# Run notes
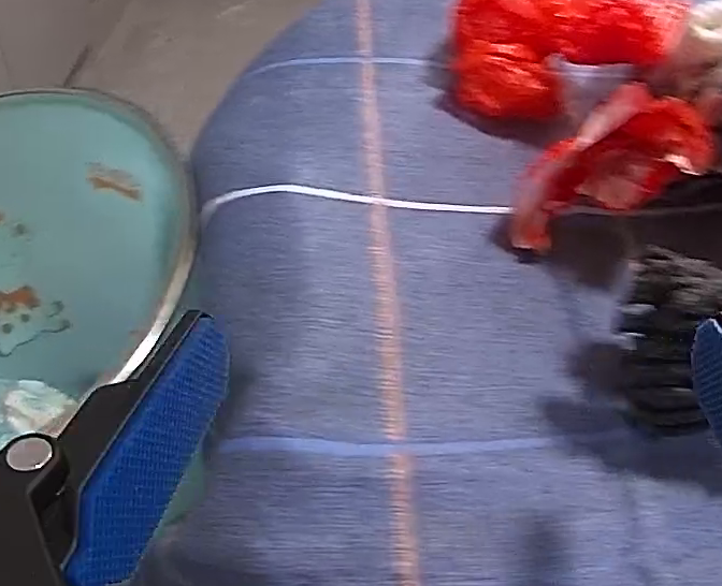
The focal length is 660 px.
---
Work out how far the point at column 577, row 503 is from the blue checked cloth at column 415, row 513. Around 0.039 metres
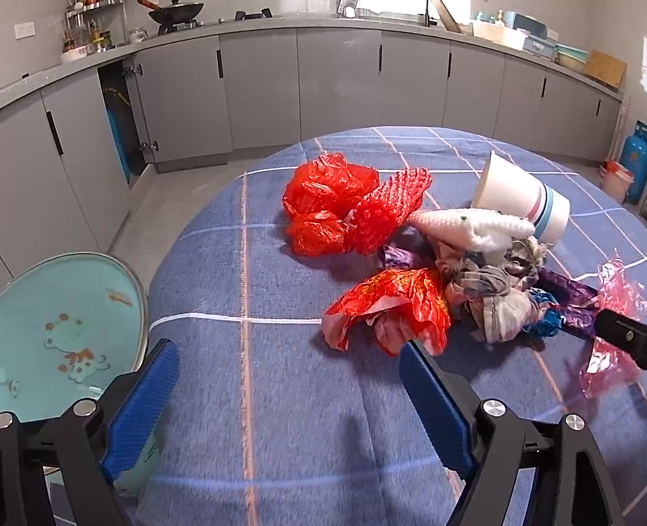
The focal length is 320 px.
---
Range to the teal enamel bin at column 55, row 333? Around 0.262 metres
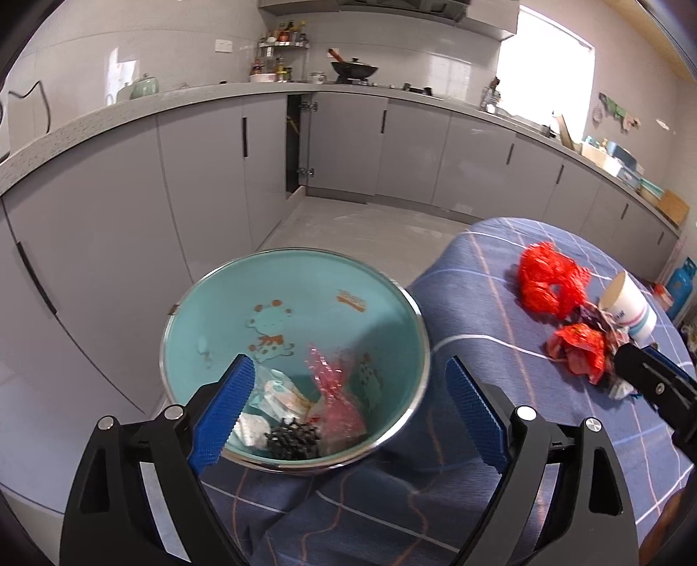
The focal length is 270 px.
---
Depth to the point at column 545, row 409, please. Around 0.137 metres
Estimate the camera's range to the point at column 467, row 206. Around 1.629 metres
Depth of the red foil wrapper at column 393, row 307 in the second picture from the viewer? Around 0.156 metres
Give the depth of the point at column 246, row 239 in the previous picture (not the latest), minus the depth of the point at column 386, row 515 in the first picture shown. 0.078 metres
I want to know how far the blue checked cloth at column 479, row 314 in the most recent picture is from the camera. Around 0.203 metres
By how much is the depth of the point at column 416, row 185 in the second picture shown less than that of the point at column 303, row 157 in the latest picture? 1.372 metres
